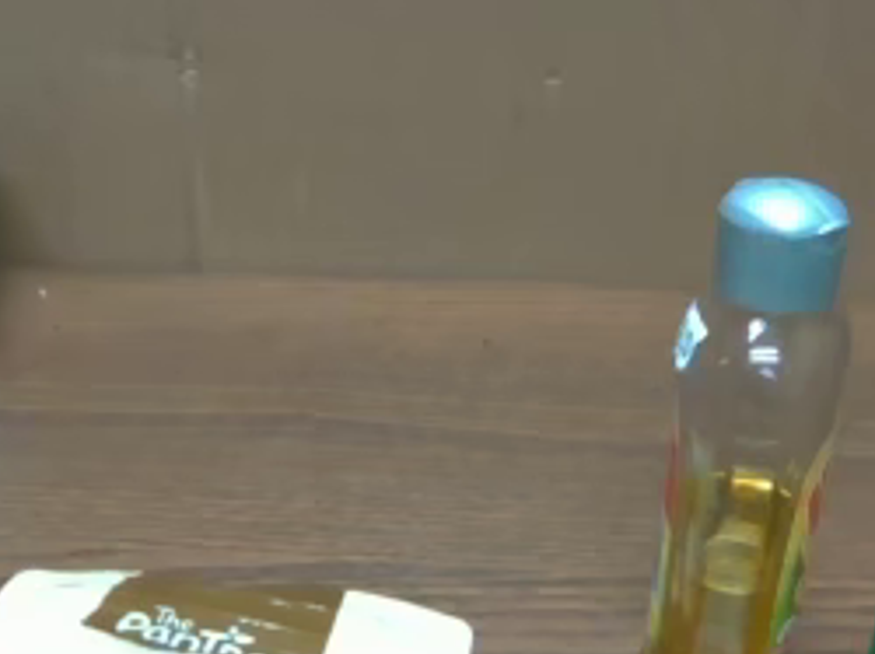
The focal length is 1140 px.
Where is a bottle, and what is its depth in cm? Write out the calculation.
Position in the image: (764, 327)
Edge pixels: (670, 453), (823, 472)
Apparent span = √((823 − 670)² + (472 − 453)²) = 154 px
Actual span ≈ 3.8 cm
Distance = focal length × actual span ÷ apparent span = 1140 × 3.8 ÷ 154 = 28.1 cm
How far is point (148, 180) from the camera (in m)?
0.630
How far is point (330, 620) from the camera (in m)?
0.354
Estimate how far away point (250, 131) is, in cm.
61.1
